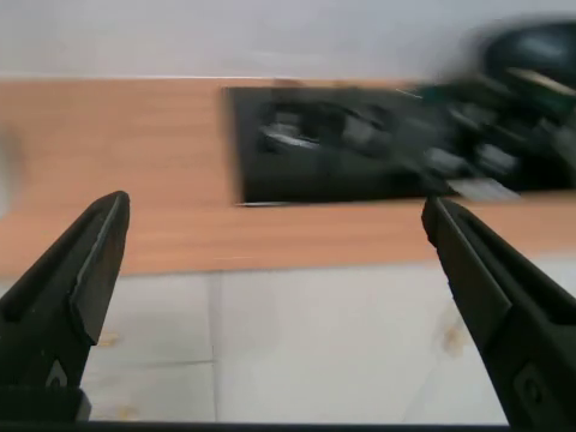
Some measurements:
Point column 221, row 229 sits 46.0 cm from the camera.
In camera coordinates, the stove @ column 408, row 144 has a depth of 66.4 cm.
The depth of point column 443, row 121 is 72.7 cm.
From the lens, point column 145, row 237 is about 43.8 cm away.
